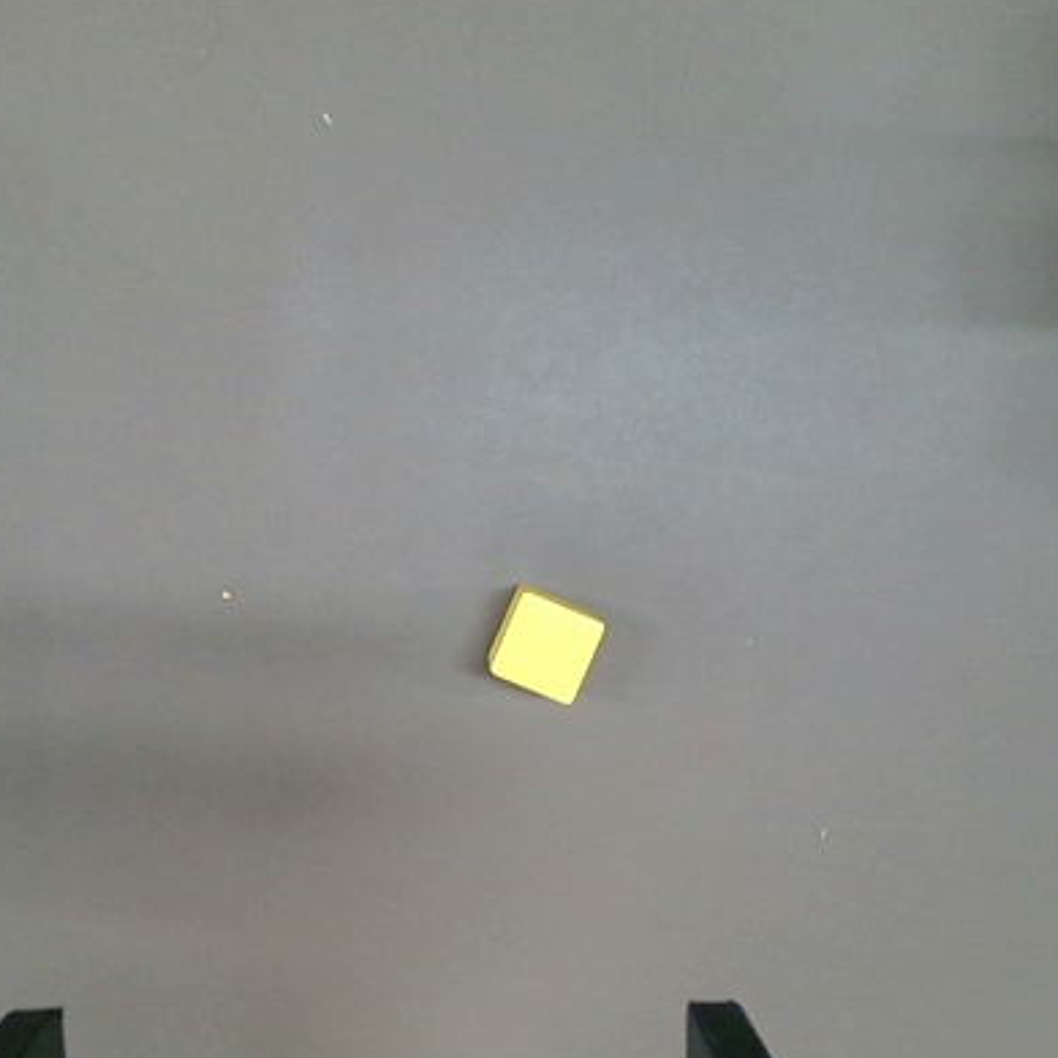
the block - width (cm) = 5.6
